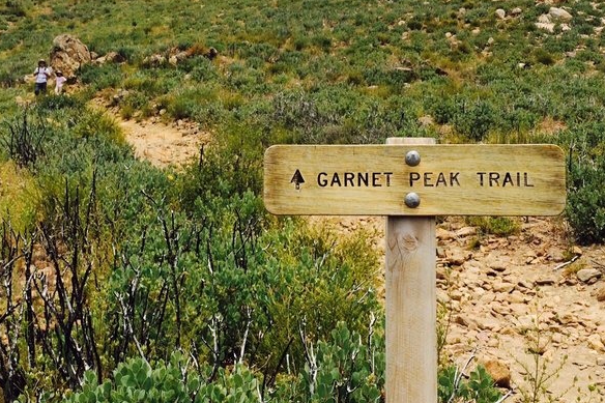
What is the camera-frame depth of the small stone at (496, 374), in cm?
372.9
